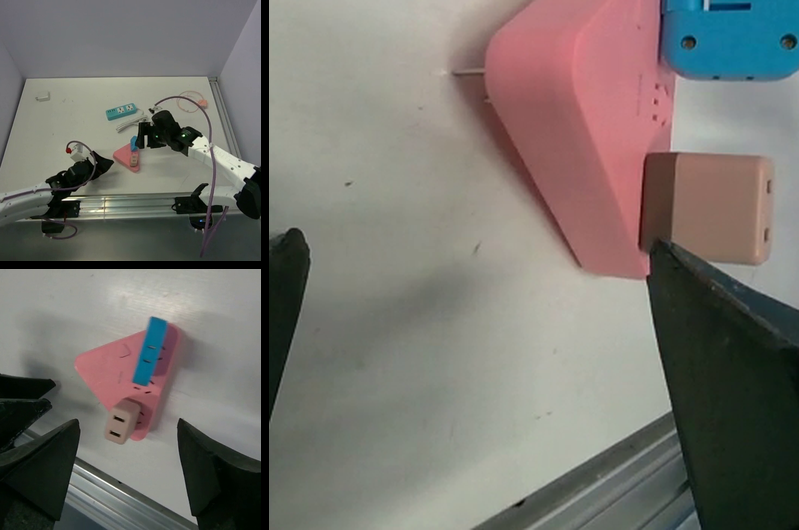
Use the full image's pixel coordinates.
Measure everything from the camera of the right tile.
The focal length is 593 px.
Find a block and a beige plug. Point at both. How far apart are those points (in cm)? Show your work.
Block: pixel (582, 139), depth ≈ 19.1 cm
Beige plug: pixel (710, 210), depth ≈ 22.0 cm
Offset in the image plane ≈ 5.8 cm
Depth offset = 22.0 − 19.1 = 2.9 cm
Distance = √(offset in the image plane² + depth offset²) = √(5.8² + 2.9²) = 6.5 cm
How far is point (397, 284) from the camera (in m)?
0.193
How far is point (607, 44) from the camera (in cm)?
19.5
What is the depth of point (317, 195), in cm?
16.8
